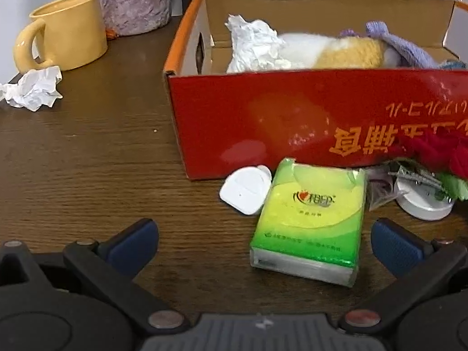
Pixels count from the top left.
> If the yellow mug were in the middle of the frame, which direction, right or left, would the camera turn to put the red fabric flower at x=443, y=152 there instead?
right
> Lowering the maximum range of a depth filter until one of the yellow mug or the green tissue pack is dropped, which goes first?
the yellow mug
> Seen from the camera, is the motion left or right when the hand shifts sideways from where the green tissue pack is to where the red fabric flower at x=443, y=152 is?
right
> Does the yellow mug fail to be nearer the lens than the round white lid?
yes
